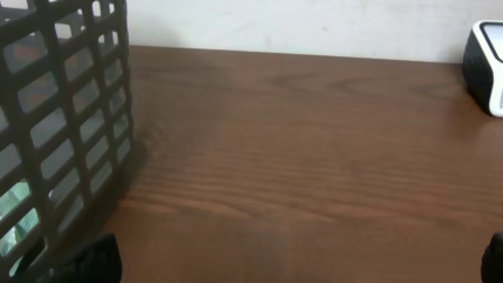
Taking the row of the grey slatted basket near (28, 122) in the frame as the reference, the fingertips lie below it.
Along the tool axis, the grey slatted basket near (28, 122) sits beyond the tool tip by 103 millimeters.
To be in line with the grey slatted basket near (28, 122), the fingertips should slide 140 millimeters to the left.
